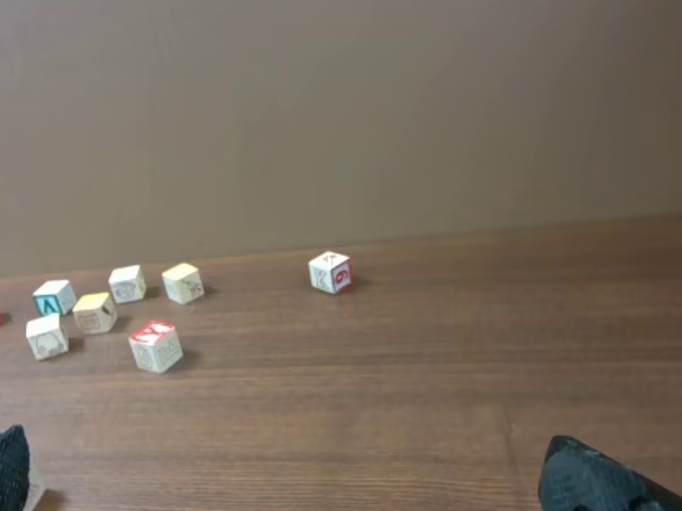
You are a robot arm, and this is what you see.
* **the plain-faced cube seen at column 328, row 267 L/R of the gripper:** right
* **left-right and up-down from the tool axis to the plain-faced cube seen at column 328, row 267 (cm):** right: 3.9, down: 14.7
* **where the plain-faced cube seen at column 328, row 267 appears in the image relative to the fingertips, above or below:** above
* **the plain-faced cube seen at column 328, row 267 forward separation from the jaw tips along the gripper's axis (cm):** 40.1
